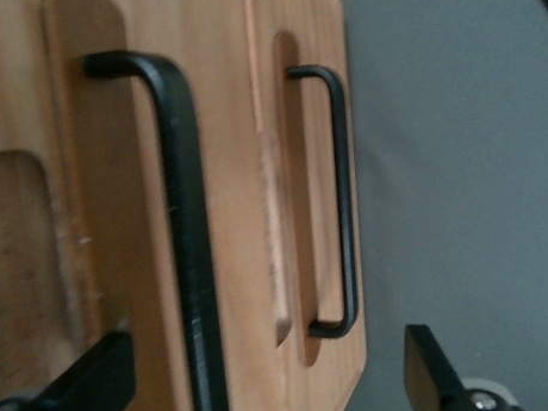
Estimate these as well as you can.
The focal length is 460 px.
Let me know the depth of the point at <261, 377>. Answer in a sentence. In camera coordinates, the point at <261, 377> has a depth of 9.9 inches.
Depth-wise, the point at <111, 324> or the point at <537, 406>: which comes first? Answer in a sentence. Between the point at <111, 324> and the point at <537, 406>, the one more in the foreground is the point at <111, 324>.
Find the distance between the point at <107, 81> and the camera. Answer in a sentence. The range from the camera to the point at <107, 81> is 6.0 inches.
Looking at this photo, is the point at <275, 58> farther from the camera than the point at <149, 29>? Yes
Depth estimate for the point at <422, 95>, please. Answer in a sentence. In this image, the depth of the point at <422, 95> is roughly 14.5 inches.
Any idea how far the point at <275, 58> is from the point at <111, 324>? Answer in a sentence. The distance separating the point at <275, 58> and the point at <111, 324> is roughly 6.9 inches.
